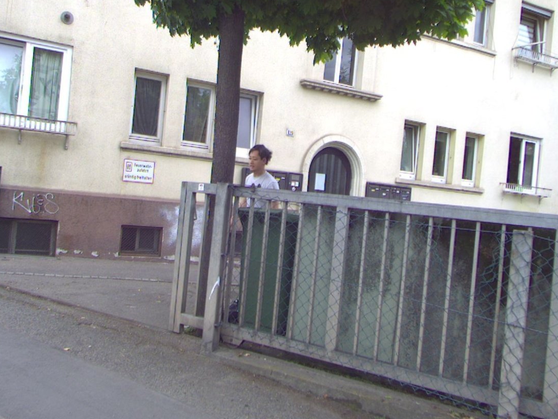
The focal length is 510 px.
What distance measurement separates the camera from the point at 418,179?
1068cm

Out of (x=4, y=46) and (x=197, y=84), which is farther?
(x=197, y=84)

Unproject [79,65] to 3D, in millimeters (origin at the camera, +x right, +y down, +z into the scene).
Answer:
(-3001, -2068, 7378)

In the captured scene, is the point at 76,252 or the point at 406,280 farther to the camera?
the point at 76,252

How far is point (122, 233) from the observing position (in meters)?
7.75

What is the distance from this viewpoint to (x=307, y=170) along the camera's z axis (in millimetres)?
9207

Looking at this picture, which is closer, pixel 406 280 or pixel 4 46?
pixel 406 280

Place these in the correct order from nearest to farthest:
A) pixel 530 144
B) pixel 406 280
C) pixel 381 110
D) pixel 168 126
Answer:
pixel 406 280 < pixel 168 126 < pixel 381 110 < pixel 530 144

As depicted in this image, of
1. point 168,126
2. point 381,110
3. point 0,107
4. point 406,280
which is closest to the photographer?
point 406,280

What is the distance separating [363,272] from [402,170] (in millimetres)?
7456

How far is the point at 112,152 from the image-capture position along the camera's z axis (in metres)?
7.67

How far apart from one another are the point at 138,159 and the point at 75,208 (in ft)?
3.97

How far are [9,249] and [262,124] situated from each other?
14.3 feet

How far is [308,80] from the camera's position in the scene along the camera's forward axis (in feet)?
29.5

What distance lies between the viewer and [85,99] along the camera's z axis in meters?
7.45

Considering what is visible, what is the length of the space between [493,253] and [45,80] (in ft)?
21.8

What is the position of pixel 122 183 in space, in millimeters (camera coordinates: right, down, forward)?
(-2452, -390, 7785)

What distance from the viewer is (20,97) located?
7102mm

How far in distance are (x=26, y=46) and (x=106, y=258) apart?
3.21m

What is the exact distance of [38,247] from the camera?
7355 mm

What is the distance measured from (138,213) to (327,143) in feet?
12.1

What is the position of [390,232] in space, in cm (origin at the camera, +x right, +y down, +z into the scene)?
(72, 14, 335)

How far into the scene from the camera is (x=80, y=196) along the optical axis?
741 cm
